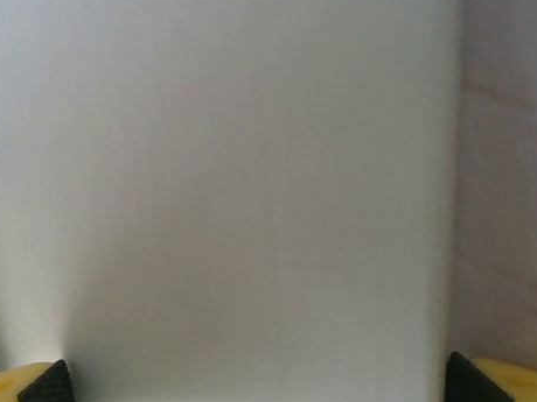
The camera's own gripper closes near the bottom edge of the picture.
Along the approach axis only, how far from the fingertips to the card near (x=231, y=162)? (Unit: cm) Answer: about 1.4 cm
